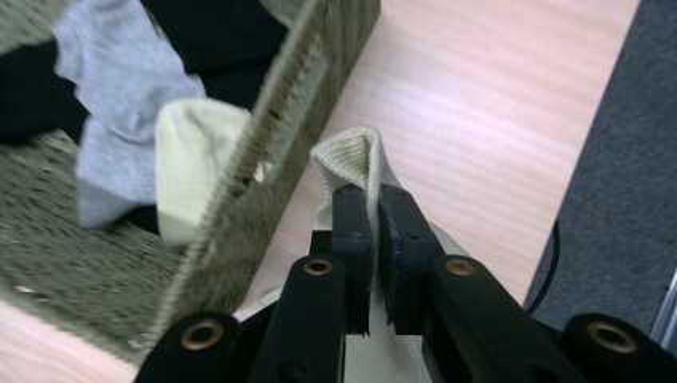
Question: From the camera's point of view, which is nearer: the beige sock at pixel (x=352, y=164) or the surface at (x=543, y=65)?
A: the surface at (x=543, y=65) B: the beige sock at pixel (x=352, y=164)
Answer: B

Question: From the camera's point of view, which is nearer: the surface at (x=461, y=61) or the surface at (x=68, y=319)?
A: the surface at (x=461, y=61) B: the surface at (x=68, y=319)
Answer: B

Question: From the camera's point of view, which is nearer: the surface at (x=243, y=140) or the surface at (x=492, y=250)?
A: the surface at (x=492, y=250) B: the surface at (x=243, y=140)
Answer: B

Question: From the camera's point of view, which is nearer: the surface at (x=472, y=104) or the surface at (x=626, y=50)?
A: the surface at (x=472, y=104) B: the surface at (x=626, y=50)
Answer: A

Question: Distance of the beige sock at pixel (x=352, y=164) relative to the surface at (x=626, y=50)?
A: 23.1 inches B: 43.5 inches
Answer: B

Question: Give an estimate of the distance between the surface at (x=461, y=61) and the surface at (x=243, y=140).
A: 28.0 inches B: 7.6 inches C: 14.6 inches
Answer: B

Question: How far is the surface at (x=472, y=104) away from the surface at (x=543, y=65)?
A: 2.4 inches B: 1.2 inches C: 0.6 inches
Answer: A

